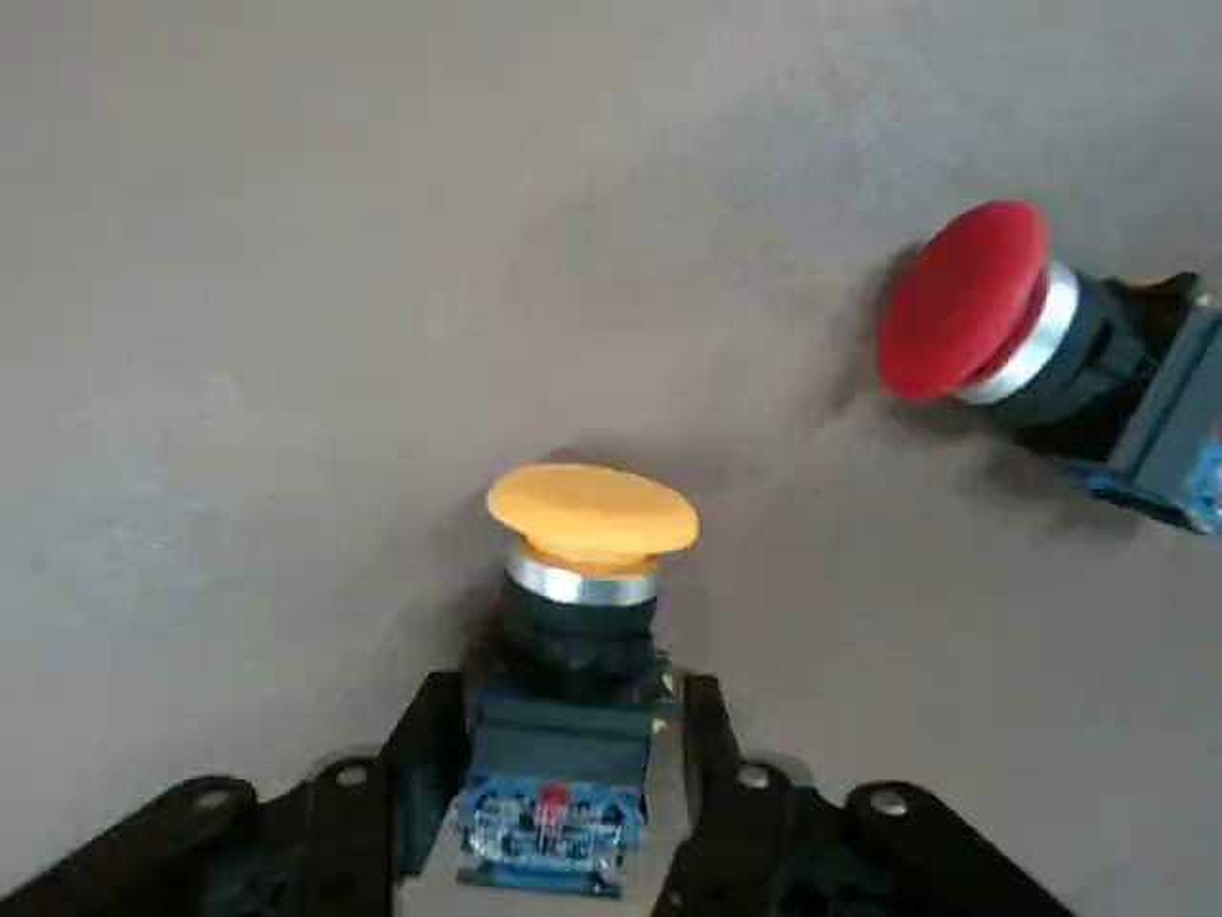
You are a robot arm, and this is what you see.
1. How much does the orange-yellow cap measure along its longest side? In metres, please. Reply in plain English.
around 0.036 meters
2. Checking: how far is the orange-yellow cap from my camera right now? In metres, please. Reply in plain English.
Somewhere near 0.125 meters.
